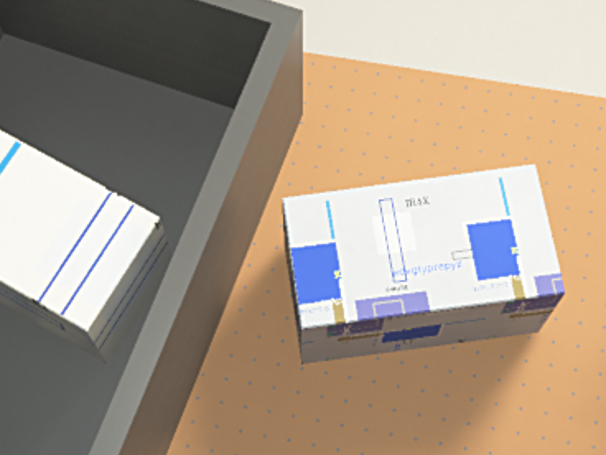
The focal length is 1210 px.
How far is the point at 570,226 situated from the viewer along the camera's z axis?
0.681 metres

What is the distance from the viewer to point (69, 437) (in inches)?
25.10

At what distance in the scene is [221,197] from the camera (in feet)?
1.831

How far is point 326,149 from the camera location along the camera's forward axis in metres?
0.697

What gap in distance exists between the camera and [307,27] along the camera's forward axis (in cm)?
178.9

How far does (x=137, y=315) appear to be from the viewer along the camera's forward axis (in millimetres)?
656

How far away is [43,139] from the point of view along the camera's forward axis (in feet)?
2.284
